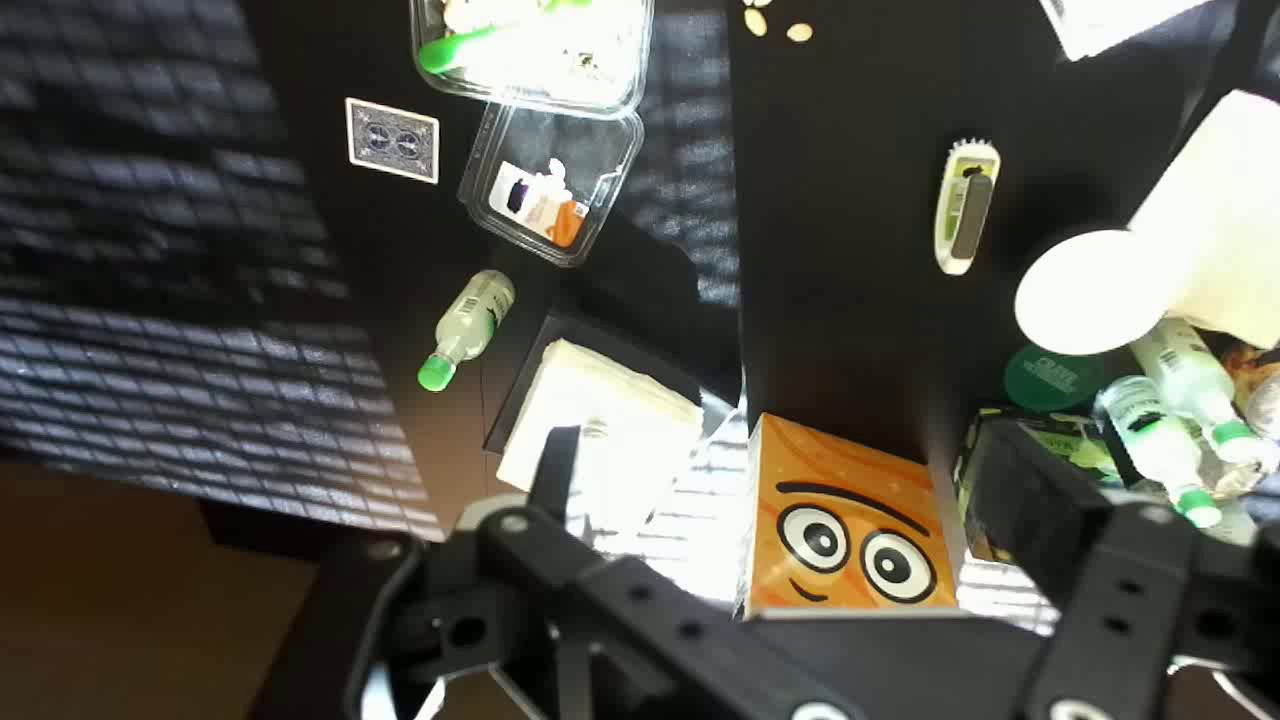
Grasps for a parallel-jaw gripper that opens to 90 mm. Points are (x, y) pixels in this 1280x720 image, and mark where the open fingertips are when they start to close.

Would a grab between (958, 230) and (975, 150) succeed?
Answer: No

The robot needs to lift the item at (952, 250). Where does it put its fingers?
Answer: [[923, 186], [1010, 197]]

